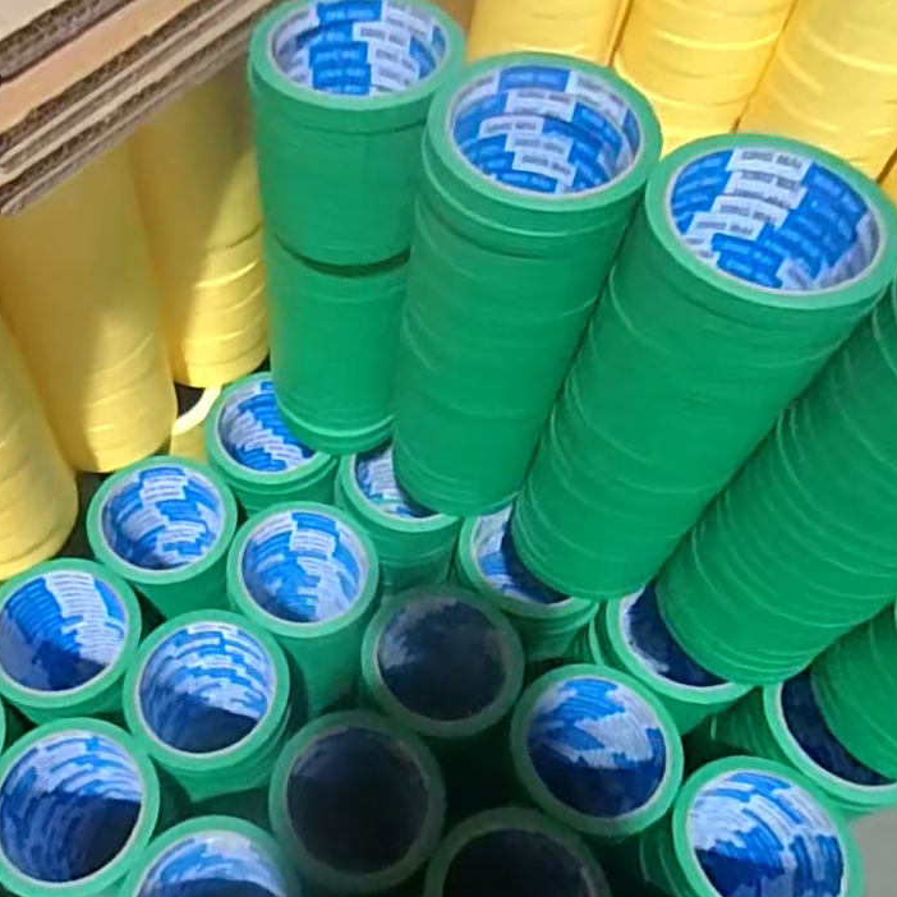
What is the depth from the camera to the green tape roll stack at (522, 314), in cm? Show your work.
Opposite edges: (590, 63), (408, 496)
Actual size parallel to the image plane ≈ 24.9 cm
Apparent size = √((590 - 408)² + (496 - 63)²) = 470 px
Focal length ≈ 830 px
Distance from the camera = focal length × actual size / apparent size = 830 × 24.9 / 470 = 44.0 cm
